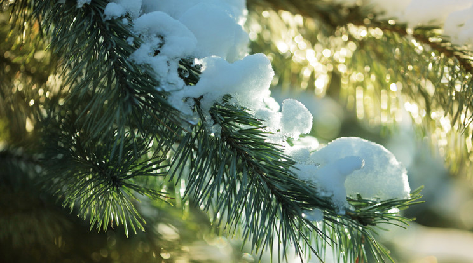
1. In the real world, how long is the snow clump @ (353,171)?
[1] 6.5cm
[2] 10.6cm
[2] 10.6cm
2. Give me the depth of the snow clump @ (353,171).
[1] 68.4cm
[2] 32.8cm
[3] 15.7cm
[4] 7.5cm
[2] 32.8cm
